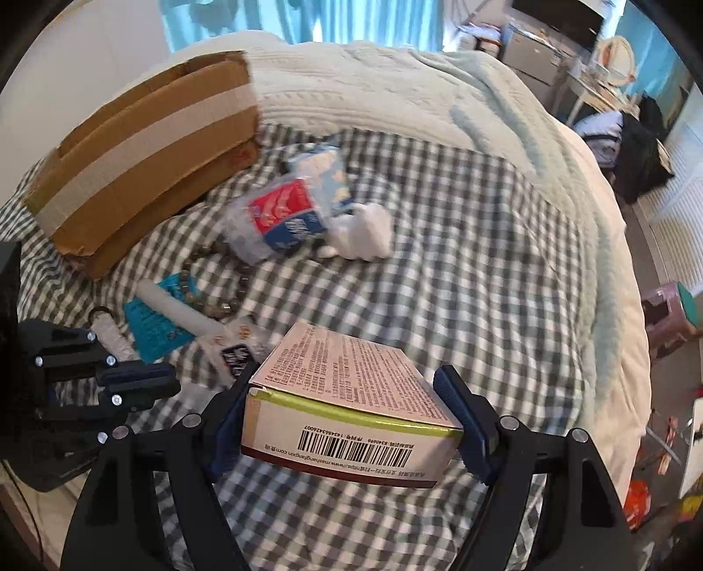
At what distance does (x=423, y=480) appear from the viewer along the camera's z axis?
0.076m

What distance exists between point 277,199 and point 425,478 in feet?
0.684

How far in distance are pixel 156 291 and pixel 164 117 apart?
0.156 meters

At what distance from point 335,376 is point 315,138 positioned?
305mm

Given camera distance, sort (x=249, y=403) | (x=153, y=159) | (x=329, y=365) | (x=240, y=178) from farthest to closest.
1. (x=240, y=178)
2. (x=153, y=159)
3. (x=329, y=365)
4. (x=249, y=403)

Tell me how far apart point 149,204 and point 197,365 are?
0.531 feet

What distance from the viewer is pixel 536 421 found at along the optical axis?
6.86 inches

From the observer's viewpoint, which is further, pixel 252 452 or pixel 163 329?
pixel 163 329

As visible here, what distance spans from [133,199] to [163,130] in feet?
0.231

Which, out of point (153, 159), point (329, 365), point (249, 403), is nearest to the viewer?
point (249, 403)

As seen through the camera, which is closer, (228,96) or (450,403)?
(450,403)

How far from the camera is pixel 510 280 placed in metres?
0.243

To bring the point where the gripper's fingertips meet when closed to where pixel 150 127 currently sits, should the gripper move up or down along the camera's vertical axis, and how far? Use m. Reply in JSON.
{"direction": "up", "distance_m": 0.177}

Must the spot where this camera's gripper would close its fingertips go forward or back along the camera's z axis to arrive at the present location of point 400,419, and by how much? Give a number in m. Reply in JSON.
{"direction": "back", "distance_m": 0.054}

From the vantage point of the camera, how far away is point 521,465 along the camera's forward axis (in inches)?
2.01

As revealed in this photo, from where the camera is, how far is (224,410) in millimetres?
73

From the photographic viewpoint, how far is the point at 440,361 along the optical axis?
20.0 centimetres

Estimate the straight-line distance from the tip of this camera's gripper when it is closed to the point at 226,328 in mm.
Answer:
121

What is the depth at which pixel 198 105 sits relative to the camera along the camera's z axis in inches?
6.55

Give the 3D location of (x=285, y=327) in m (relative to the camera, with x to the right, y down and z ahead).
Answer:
(-0.052, 0.027, 0.210)

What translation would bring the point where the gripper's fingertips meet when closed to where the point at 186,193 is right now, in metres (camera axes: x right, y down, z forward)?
(-0.170, -0.139, 0.097)

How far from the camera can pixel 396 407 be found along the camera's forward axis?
3.27 inches

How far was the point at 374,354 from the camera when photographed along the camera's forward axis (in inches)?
5.61

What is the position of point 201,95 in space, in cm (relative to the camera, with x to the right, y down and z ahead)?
(-13.1, -17.4, 16.0)

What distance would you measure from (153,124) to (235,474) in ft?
0.965

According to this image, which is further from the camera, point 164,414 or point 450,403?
point 164,414

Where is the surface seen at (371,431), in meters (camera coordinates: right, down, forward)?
(0.006, 0.041, 0.073)
